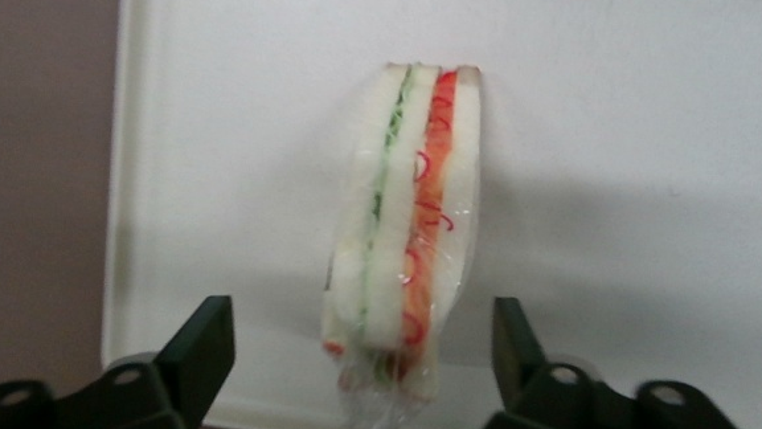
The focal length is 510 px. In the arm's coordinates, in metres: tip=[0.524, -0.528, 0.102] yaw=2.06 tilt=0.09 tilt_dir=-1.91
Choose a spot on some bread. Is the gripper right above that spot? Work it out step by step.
Bread: at (364, 351)
Going straight down, the gripper lands at: (372, 290)
Gap right in the image ≈ -0.003 m
Gap up in the image ≈ -0.022 m
Image right, in the arm's axes = (cos(yaw), sin(yaw)) = (cos(2.06), sin(2.06)) = (-0.470, 0.883)
Image up, in the arm's axes = (-sin(yaw), cos(yaw)) = (-0.883, -0.470)
Move = gap right × image right + gap up × image up = -0.003 × (-0.470, 0.883) + (-0.022) × (-0.883, -0.470) = (0.021, 0.008) m
Goal = tip + move = (0.524, -0.528) + (0.021, 0.008) = (0.545, -0.520) m
Distance to move = √(0.021² + 0.008²) = 0.022 m
Lined up (within 0.02 m)? 0.022 ≥ 0.02, so no
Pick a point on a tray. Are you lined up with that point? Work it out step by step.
Tray: at (639, 86)
Going straight down, the gripper lands at: (372, 290)
Gap right in the image ≈ 0.120 m
Gap up in the image ≈ 0.071 m
Image right, in the arm's axes = (cos(yaw), sin(yaw)) = (cos(2.06), sin(2.06)) = (-0.470, 0.883)
Image up, in the arm's axes = (-sin(yaw), cos(yaw)) = (-0.883, -0.470)
Move = gap right × image right + gap up × image up = 0.120 × (-0.470, 0.883) + 0.071 × (-0.883, -0.470) = (-0.119, 0.073) m
Goal = tip + move = (0.524, -0.528) + (-0.119, 0.073) = (0.405, -0.455) m
Distance to move = √((-0.119)² + 0.073²) = 0.140 m
Lined up (within 0.02 m)? 0.140 ≥ 0.02, so no
